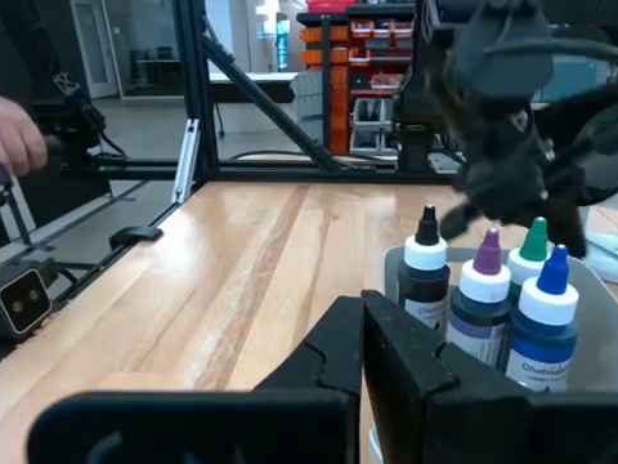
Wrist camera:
1. Next, the distance between the spot at pixel [493, 84] and the spot at pixel [455, 120].
[1] 33 millimeters
[2] 62 millimeters
2
2. Work out how far the spot at pixel [232, 114] is from the spot at pixel [271, 114].
[1] 2110 millimeters
[2] 3357 millimeters
2
3. Guess how far the spot at pixel [155, 143] is from the lens.
[1] 3500 millimeters
[2] 2001 millimeters
[3] 6121 millimeters
[4] 10704 millimeters
1
4. i need the depth for the spot at pixel [493, 84]
[1] 126 millimeters
[2] 272 millimeters
[3] 58 millimeters
[4] 27 millimeters
2
5. Depth reading at the spot at pixel [41, 192]?
[1] 10518 millimeters
[2] 1252 millimeters
[3] 2545 millimeters
[4] 5174 millimeters
3
6. Looking at this photo, what's the depth of the spot at pixel [152, 371]?
[1] 1097 millimeters
[2] 313 millimeters
[3] 167 millimeters
[4] 586 millimeters
2
